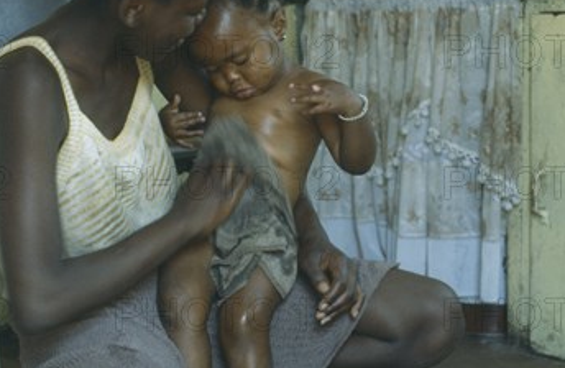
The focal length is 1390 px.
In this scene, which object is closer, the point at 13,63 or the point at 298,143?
the point at 13,63

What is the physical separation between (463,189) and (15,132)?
177cm

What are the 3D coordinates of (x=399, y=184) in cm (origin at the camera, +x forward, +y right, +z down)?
(391, 33, 0)

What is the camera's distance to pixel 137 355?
243cm

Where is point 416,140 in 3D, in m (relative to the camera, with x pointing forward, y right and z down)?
(3.87, 0.37, -0.12)

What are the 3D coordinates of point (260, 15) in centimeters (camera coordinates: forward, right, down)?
(262, -4, -32)

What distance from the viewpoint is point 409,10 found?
12.8 ft

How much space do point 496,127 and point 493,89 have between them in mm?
101

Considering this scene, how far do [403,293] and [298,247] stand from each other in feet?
0.76

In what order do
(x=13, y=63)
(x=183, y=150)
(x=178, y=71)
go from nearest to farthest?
(x=13, y=63) → (x=178, y=71) → (x=183, y=150)

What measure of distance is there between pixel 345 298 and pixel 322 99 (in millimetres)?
390

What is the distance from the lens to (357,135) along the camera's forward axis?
2.71 m

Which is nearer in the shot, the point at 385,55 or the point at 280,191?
the point at 280,191

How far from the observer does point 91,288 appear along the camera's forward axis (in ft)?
7.55

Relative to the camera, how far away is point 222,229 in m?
2.65

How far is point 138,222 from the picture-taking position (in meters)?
2.58

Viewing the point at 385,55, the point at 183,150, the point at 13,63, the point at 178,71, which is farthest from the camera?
the point at 385,55

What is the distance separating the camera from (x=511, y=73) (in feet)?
12.0

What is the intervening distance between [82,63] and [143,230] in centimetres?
33

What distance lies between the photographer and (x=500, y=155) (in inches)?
146

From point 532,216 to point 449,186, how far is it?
271 millimetres

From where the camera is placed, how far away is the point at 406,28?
3.89 meters
